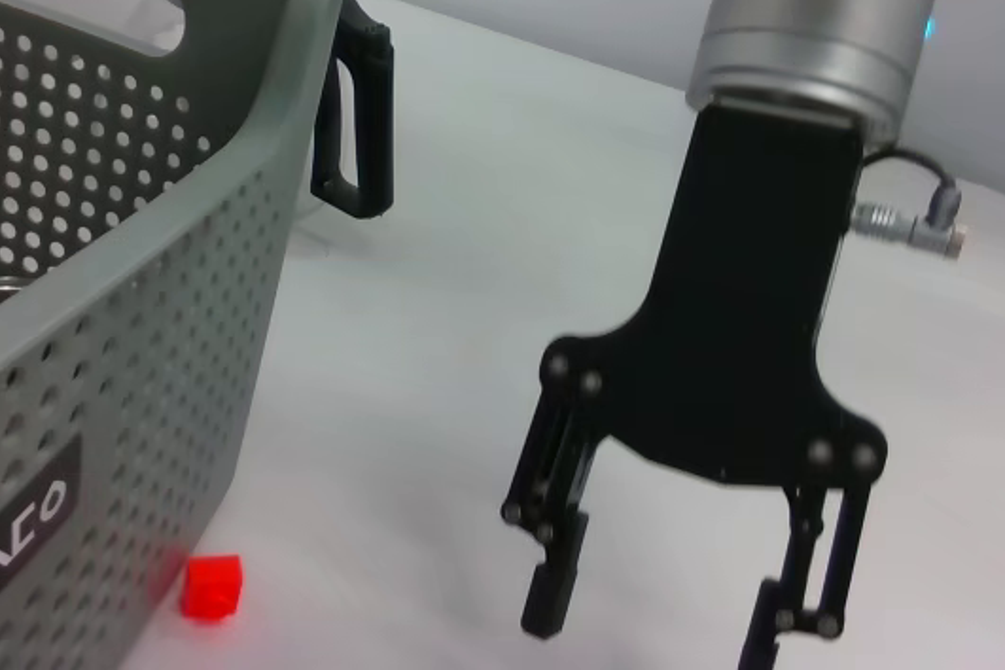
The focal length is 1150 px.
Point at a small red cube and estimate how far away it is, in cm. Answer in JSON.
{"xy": [212, 587], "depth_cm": 34.2}
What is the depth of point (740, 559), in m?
0.424
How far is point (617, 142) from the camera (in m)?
0.768
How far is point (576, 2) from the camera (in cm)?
92.0
